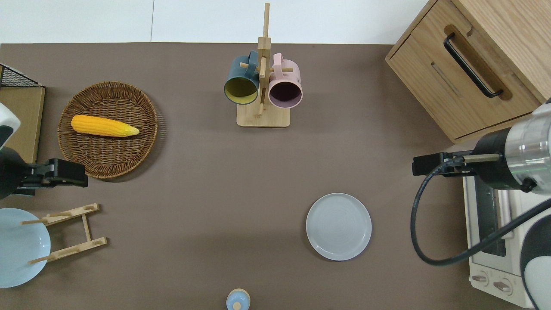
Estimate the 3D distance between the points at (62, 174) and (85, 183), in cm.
8.5
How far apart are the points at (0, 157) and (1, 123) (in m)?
0.061
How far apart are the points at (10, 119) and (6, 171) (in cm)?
7.7
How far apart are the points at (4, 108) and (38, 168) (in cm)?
10.3
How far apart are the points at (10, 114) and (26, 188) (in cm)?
13.3
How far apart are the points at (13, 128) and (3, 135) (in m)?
0.013
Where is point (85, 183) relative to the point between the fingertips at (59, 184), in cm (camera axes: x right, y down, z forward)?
4.9, -0.3, -0.9
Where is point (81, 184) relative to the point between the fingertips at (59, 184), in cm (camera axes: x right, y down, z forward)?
4.8, -0.2, -1.5
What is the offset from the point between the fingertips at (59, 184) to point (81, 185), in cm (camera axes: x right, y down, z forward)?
4.8, -0.1, -1.5
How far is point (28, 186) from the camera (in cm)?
41.4
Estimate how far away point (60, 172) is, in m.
0.413
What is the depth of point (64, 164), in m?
0.423
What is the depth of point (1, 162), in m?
0.360
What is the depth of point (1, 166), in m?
0.360
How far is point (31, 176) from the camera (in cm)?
40.1
